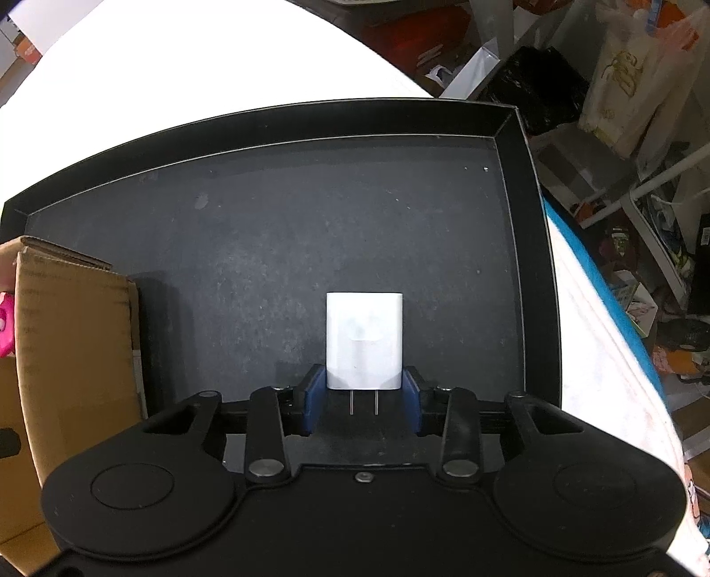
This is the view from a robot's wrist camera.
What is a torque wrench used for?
A torque wrench is used to tighten bolts or nuts to a set torque.

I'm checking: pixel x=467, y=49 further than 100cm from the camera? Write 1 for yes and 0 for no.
0

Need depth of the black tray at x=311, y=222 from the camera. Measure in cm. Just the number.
18.1

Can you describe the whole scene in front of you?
My black gripper is over a dark tray with a raised rim, and a white plug sits between its blue-tipped fingers. An open cardboard box with something pink inside is on the left. The tray rests on a white surface, and there is clutter, including plastic bags, in the background at the upper right.

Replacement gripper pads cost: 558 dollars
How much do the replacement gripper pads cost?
The replacement gripper pads cost 558 dollars.

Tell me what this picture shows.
A black gripper has its two fingers on either side of a white charger plug over a black tray, with a cardboard box to the left.

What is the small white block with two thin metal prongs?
It is a charger plug.

